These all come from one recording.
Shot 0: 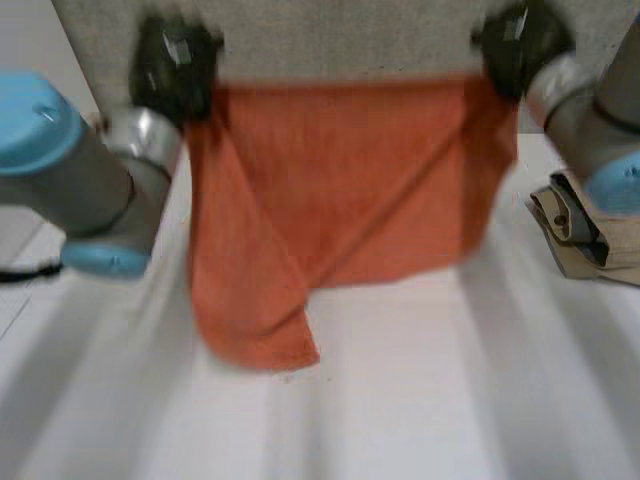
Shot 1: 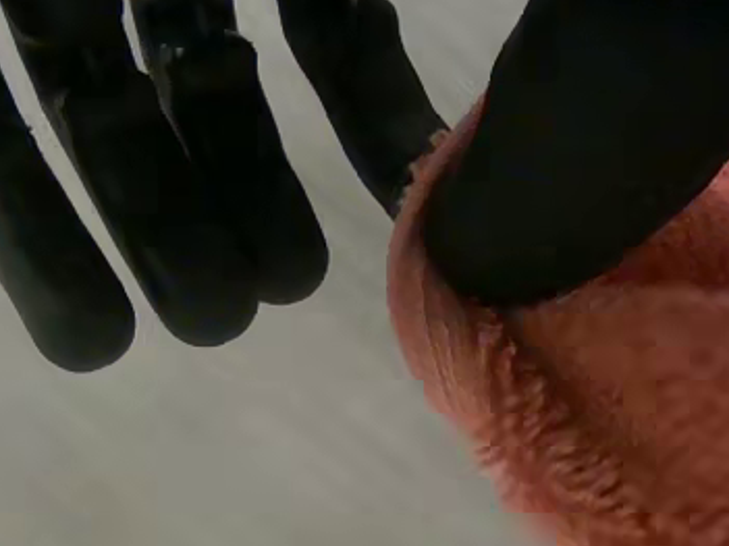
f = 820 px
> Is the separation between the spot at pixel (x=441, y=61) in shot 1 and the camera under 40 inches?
yes
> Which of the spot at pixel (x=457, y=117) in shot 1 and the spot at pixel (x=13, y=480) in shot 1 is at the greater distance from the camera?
spot at pixel (x=457, y=117) in shot 1
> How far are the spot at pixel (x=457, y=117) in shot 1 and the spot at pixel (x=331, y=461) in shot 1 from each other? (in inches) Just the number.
11.0
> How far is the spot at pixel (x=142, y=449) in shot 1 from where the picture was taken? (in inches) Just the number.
21.3
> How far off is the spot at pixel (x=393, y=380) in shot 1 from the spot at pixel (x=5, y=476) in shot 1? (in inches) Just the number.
10.9
